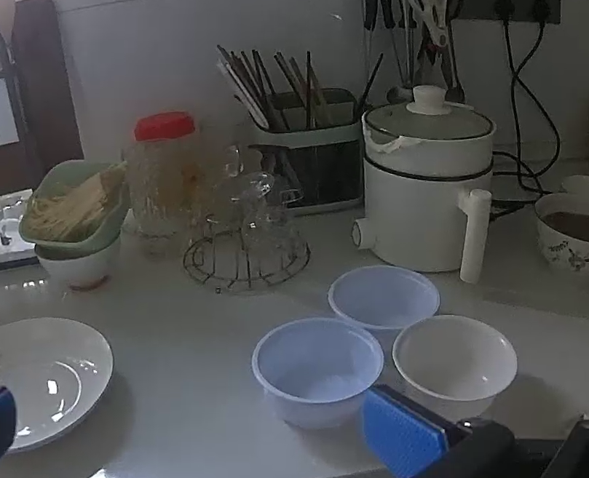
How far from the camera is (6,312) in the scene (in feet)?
2.044

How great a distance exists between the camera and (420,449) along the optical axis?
106 mm

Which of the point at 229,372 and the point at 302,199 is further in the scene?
the point at 302,199

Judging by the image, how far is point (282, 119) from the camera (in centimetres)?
77.8

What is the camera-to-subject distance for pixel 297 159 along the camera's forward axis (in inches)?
31.43

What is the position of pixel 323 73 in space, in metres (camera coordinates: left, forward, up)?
(-0.054, 0.855, 0.269)

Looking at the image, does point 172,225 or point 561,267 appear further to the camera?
point 172,225

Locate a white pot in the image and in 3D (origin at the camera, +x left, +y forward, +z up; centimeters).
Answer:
(426, 183), at (-15.5, 61.5, 6.4)

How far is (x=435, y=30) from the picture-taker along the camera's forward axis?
2.434 feet

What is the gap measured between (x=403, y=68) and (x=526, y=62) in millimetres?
294

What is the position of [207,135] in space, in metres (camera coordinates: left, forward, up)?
(0.130, 0.799, 0.158)

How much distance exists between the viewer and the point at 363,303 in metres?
0.599

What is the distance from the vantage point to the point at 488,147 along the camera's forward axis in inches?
24.48

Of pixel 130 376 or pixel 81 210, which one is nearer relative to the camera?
pixel 130 376

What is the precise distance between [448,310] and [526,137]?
55.2 cm

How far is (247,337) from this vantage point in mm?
576

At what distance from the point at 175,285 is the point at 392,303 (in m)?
0.273

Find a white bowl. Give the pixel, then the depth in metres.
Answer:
(455,369), 0.514 metres

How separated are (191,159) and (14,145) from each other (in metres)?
0.252
